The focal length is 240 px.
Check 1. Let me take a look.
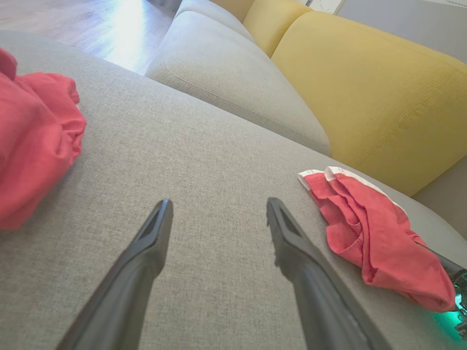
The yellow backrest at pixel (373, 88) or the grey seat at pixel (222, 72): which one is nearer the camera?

Should be the grey seat.

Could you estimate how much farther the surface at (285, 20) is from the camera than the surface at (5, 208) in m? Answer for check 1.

My estimate is 1.440 m.

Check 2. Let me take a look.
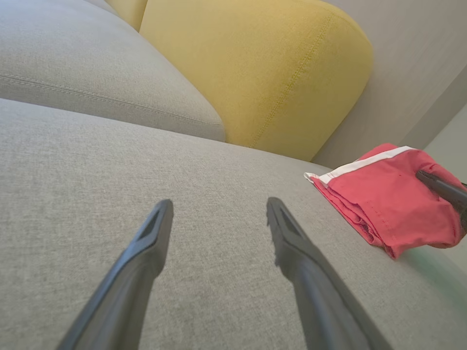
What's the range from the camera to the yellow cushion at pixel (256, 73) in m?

That's 0.604 m.

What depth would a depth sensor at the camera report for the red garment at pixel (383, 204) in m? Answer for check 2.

It's 0.315 m away.

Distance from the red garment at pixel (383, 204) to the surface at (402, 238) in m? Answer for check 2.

It comes to 0.046 m.

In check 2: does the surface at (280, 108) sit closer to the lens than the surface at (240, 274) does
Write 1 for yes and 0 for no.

0

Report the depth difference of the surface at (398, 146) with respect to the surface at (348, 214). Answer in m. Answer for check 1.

It's 0.422 m farther away.

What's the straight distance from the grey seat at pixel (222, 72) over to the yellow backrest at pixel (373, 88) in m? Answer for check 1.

It comes to 0.456 m.

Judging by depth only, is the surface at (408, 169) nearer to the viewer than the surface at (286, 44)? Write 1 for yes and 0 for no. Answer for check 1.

1

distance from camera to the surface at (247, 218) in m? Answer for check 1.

Roughly 0.220 m from the viewpoint.

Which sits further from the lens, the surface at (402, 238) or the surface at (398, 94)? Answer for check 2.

The more distant is the surface at (398, 94).

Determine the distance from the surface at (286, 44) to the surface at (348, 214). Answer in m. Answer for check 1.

They're about 1.410 m apart.

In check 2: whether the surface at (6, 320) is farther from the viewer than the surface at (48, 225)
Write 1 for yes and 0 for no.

0

